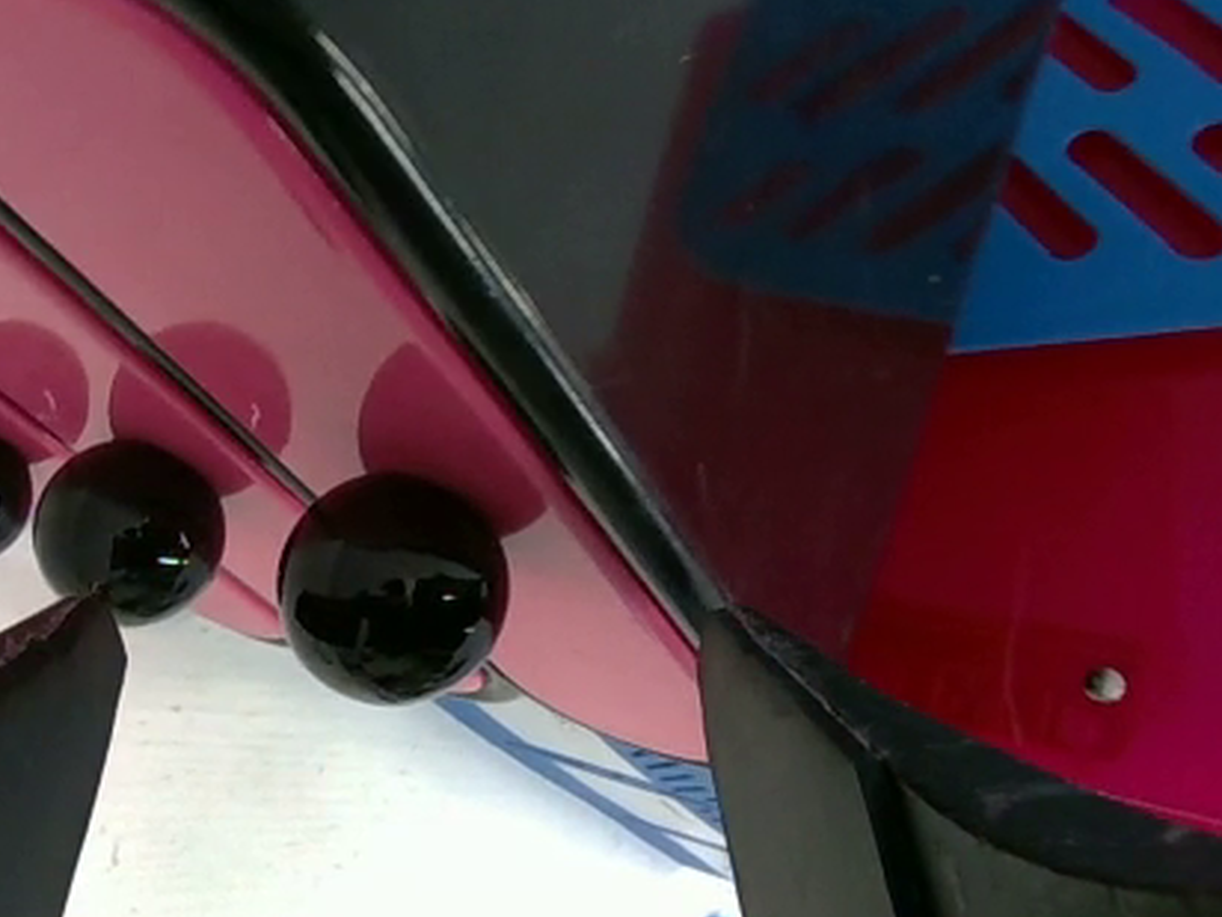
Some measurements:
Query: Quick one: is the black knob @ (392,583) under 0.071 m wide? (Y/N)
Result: Y
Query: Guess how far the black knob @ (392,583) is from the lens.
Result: 0.143 m.
